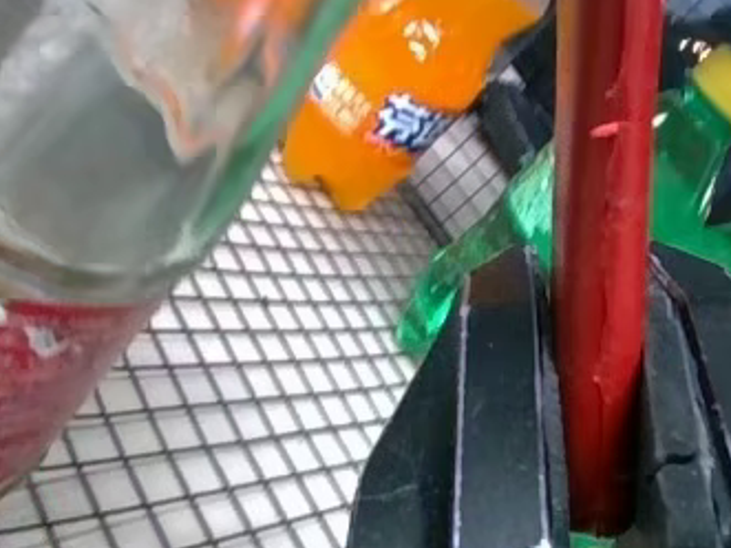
| viewer distance to the spot at pixel 438,16 | 31.4 cm |
| the spot at pixel 332,237 distance from lens | 35.1 cm |
| nearest to cam (the spot at pixel 604,140|the spot at pixel 199,524) | the spot at pixel 604,140 |
| camera-to-spot at pixel 639,27 distance | 5.9 cm |
